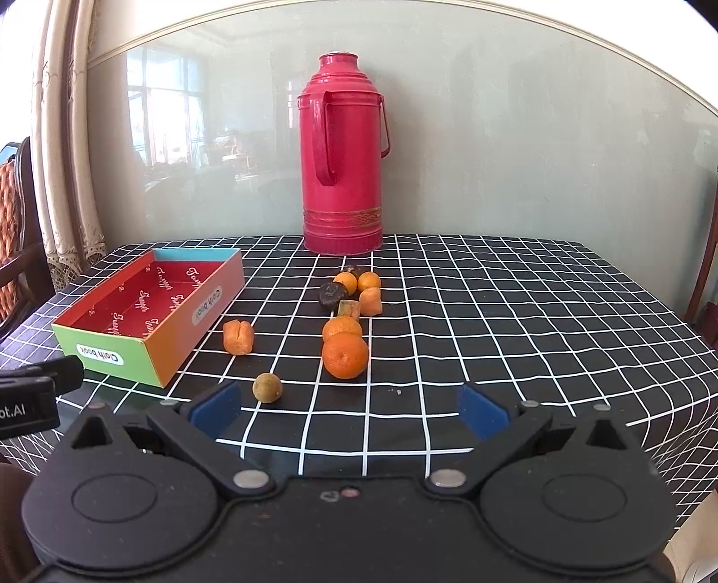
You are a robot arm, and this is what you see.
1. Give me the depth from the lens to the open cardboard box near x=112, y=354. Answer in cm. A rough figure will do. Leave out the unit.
26
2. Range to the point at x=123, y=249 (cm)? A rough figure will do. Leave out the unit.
65
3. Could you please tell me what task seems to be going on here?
Possibly sorting or picking up items on a table
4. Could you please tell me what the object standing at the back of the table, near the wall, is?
It is a tall red thermos flask with a handle.
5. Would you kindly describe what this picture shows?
A robot gripper faces a table with a black and white checked cloth, on which there are a colourful open box, a tall red flask and several orange and brown round items.
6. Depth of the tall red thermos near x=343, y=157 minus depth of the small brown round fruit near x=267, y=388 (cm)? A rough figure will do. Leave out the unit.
23
